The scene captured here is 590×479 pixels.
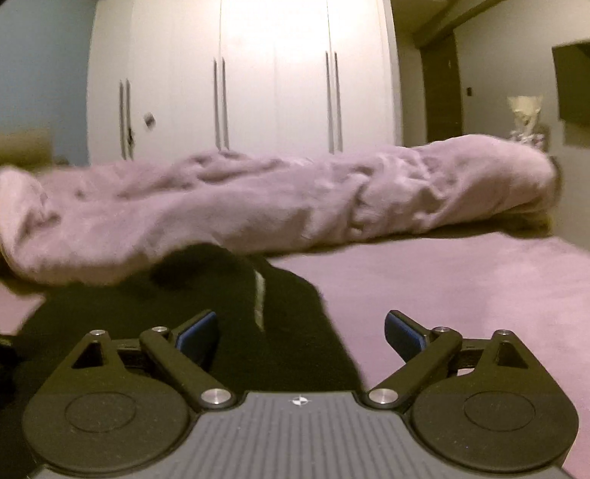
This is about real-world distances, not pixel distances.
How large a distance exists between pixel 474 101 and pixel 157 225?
3117 millimetres

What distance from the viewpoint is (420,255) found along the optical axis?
37.7 centimetres

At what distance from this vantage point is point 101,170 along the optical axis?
0.733 m

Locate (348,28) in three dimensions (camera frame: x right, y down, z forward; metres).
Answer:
(0.385, -1.570, 1.638)

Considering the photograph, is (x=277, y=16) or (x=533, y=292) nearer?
(x=533, y=292)

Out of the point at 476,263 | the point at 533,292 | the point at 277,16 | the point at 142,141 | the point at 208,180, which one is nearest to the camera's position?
the point at 533,292

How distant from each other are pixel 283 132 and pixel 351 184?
1.603m

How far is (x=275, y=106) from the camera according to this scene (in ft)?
6.012

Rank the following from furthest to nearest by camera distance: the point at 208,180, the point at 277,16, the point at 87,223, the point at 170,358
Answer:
the point at 277,16, the point at 208,180, the point at 87,223, the point at 170,358

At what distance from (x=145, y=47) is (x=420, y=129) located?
11.276 ft

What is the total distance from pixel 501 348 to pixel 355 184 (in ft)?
1.299

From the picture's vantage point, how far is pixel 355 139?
6.277ft

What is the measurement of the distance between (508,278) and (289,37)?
2073 millimetres

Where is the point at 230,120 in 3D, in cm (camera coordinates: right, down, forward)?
(-45.6, -84.9, 185.0)

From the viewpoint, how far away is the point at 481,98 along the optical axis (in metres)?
2.109

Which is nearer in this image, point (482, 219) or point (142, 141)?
point (482, 219)

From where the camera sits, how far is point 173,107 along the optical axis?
179.1 centimetres

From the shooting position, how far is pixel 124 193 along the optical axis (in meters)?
0.642

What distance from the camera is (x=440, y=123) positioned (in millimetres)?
3048

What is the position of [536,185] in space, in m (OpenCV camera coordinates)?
(0.442, -0.103, 0.371)

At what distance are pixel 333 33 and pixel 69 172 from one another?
189.2 centimetres

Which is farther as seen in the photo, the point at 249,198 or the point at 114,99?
the point at 114,99

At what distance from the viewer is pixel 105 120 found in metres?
1.770
